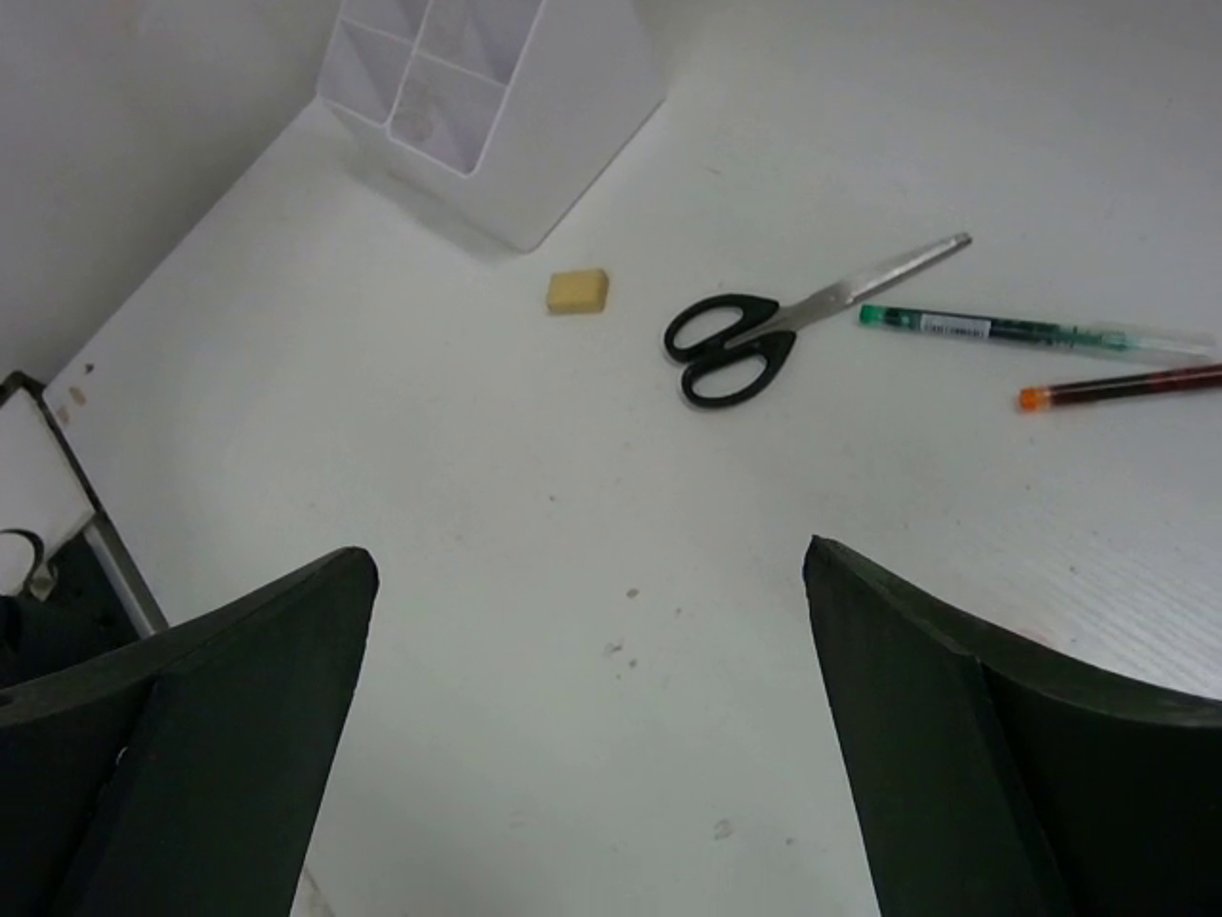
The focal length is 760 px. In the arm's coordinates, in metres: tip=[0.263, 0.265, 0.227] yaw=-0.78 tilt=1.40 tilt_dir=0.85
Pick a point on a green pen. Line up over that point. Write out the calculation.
Green pen: at (1152, 344)
Where the gripper would land: (777, 728)
Offset right in the image: about 0.177 m
Offset up in the image: about 0.138 m
Image right, in the arm's axes = (cos(yaw), sin(yaw)) = (cos(-0.78), sin(-0.78)) = (0.711, -0.703)
Image up, in the arm's axes = (-sin(yaw), cos(yaw)) = (0.703, 0.711)
Move = offset right * image right + offset up * image up = 0.177 * (0.711, -0.703) + 0.138 * (0.703, 0.711) = (0.223, -0.026) m
Target = tip + move = (0.263, 0.265) + (0.223, -0.026) = (0.486, 0.239) m
Distance to move = sqrt(0.223^2 + (-0.026)^2) = 0.225 m
Lined up already (within 0.02 m)? 0.225 >= 0.02, so no
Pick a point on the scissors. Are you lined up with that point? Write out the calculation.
Scissors: at (766, 329)
Where the gripper would land: (777, 728)
Offset right in the image: about 0.019 m
Offset up in the image: about 0.189 m
Image right, in the arm's axes = (cos(yaw), sin(yaw)) = (cos(-0.78), sin(-0.78)) = (0.711, -0.703)
Image up, in the arm's axes = (-sin(yaw), cos(yaw)) = (0.703, 0.711)
Move = offset right * image right + offset up * image up = 0.019 * (0.711, -0.703) + 0.189 * (0.703, 0.711) = (0.146, 0.121) m
Target = tip + move = (0.263, 0.265) + (0.146, 0.121) = (0.409, 0.386) m
Distance to move = sqrt(0.146^2 + 0.121^2) = 0.190 m
Lined up (within 0.02 m)? 0.190 >= 0.02, so no
